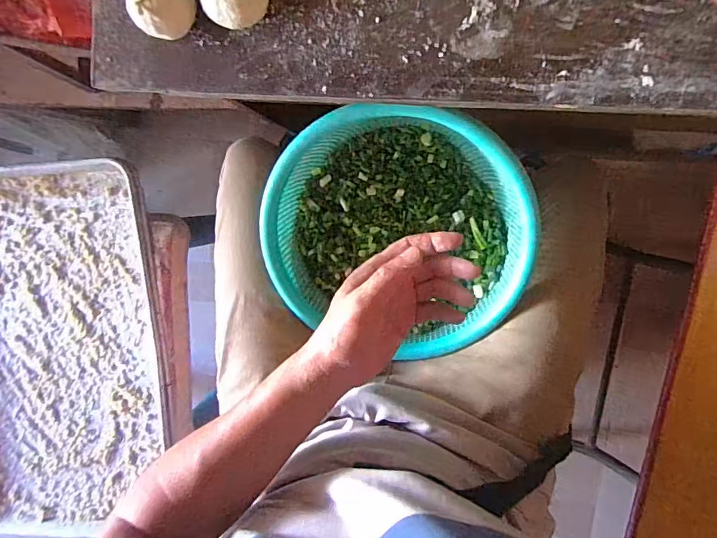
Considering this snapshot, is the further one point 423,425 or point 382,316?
point 423,425

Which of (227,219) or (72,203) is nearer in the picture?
(227,219)

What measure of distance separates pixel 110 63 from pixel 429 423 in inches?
17.47

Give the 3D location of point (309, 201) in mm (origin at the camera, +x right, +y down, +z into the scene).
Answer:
(-58, -82, 533)

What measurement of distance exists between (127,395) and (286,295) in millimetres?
439

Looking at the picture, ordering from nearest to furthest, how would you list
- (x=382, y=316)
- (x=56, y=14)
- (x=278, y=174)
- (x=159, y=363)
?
(x=382, y=316), (x=278, y=174), (x=56, y=14), (x=159, y=363)

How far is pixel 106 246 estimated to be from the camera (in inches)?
28.83

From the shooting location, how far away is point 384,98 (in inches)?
13.97

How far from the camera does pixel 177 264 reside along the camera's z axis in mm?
779

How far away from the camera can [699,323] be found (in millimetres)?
518

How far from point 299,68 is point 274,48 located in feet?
0.089

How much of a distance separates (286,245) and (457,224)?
0.668 feet

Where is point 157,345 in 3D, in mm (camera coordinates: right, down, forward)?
(-318, 119, 724)

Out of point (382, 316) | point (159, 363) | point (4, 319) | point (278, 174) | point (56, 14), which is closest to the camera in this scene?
point (382, 316)

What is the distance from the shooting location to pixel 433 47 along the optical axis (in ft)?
1.122

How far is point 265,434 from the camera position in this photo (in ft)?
1.206

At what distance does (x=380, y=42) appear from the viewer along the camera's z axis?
0.347m

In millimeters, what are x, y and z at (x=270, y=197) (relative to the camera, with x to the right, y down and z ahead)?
(-91, -76, 466)

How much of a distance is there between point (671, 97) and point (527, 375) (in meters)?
0.290

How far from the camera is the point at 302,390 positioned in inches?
13.94

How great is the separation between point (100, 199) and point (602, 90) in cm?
71.7

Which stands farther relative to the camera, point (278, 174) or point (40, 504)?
point (40, 504)

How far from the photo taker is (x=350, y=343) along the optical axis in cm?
33.1
